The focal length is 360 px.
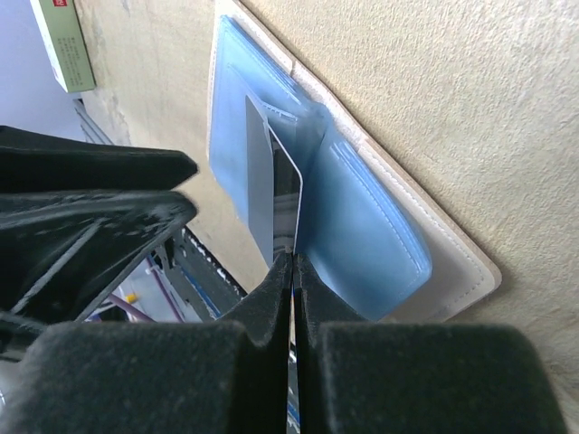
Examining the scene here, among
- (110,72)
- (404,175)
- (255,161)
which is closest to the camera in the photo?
(404,175)

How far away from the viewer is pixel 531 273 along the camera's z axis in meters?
0.092

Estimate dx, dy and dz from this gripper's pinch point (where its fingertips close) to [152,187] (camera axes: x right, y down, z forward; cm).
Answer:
(-6.4, -3.1, 1.2)

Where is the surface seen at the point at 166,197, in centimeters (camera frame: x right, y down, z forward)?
(-5.0, -0.9, 13.7)

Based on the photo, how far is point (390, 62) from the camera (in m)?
0.104

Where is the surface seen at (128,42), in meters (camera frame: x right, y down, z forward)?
(-0.137, -0.147, 0.288)

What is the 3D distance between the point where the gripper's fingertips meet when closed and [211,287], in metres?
0.197

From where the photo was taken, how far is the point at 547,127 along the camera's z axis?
0.256 ft

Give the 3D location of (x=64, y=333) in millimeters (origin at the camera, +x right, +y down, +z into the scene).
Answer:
(-22, 11, 34)

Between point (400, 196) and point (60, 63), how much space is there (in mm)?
455

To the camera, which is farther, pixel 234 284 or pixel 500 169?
pixel 234 284

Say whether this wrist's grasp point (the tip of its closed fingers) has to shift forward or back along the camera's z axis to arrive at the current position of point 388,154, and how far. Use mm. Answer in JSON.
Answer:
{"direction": "back", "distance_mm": 33}

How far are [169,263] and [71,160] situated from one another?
0.926 feet

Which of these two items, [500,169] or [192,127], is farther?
[192,127]

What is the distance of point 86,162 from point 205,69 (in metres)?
0.087

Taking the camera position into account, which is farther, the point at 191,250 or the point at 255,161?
the point at 191,250

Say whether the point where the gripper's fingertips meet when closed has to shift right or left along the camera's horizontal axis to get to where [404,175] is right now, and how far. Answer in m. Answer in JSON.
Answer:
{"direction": "right", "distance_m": 0.035}

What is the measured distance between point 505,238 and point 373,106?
56 mm

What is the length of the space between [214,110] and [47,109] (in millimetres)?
545

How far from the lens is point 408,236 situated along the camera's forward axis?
0.363 ft

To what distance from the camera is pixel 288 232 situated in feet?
0.490

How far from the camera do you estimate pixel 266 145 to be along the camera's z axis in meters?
0.139

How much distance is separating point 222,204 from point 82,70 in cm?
31.8

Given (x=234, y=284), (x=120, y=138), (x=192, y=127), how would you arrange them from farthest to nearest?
(x=120, y=138)
(x=234, y=284)
(x=192, y=127)

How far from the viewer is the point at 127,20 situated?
0.271 metres

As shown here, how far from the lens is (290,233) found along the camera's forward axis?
0.149 m

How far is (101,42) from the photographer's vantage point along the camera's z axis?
0.352m
